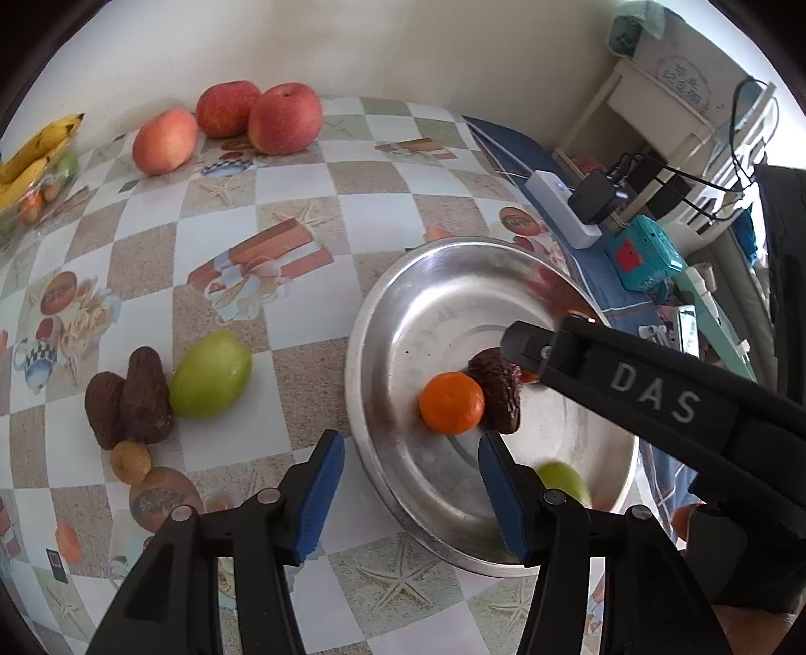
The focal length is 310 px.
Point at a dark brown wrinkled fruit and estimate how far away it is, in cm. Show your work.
Location: (496, 376)
Edges: (486, 348), (514, 432)
Apparent size = √((514 - 486)² + (432 - 348)²) = 89 px
Actual size ≈ 5.6 cm
Distance from the camera = focal length · actual size / apparent size = 310 · 5.6 / 89 = 19.5 cm
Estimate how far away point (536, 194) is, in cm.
34.3
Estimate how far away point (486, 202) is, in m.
0.279
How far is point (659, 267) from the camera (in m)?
0.285
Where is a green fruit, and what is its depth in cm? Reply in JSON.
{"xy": [211, 376], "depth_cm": 13.0}
